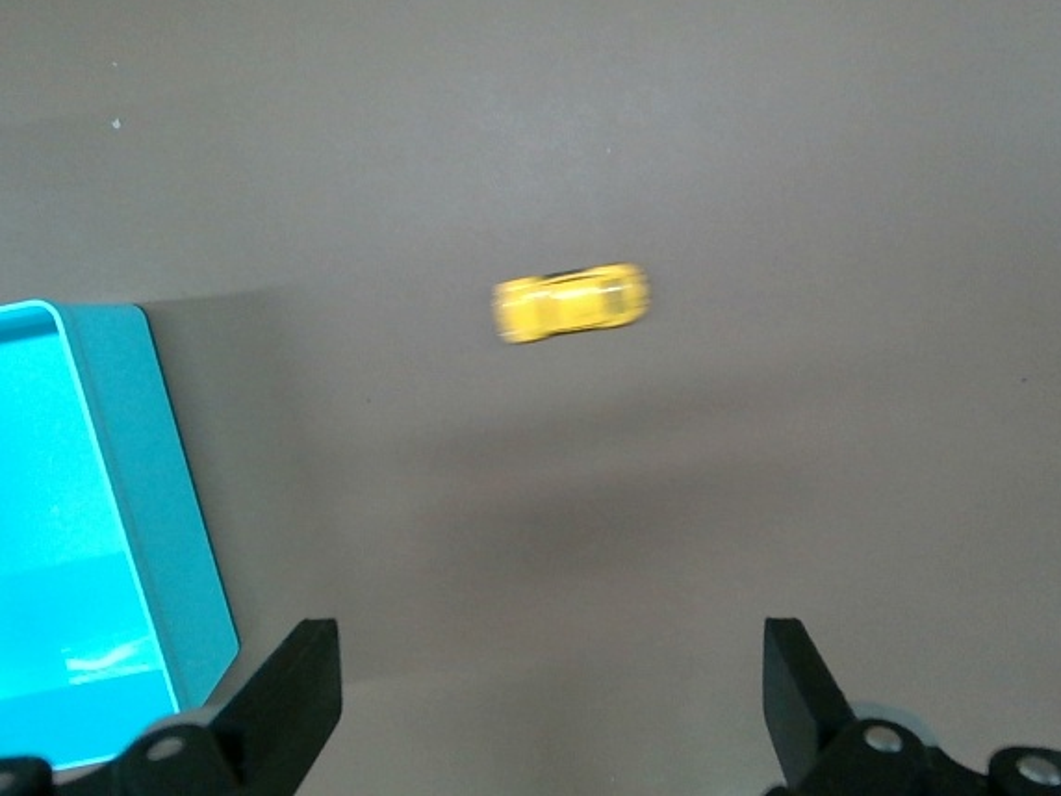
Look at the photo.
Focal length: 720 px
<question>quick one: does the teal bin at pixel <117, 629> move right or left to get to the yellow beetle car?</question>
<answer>right</answer>
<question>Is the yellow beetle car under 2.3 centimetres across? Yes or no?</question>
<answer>no</answer>
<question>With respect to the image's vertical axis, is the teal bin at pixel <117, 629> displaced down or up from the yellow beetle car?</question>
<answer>down</answer>
